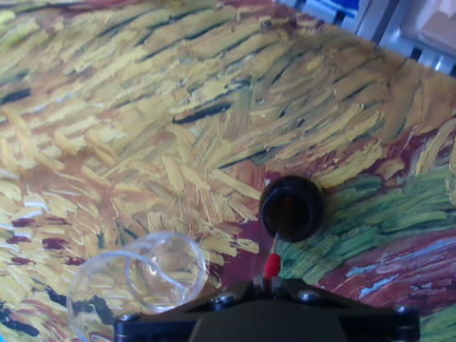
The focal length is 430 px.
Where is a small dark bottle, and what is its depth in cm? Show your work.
Location: (292, 202)
Edge pixels: (292, 176), (292, 241)
Size in the image = 241 − 176 = 65 px
Actual size ≈ 5.1 cm
Depth = focal length × actual size / size in the image = 430 × 5.1 / 65 = 33.7 cm
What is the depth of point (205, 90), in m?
0.422
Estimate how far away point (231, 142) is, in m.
0.422
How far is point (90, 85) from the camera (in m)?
0.432
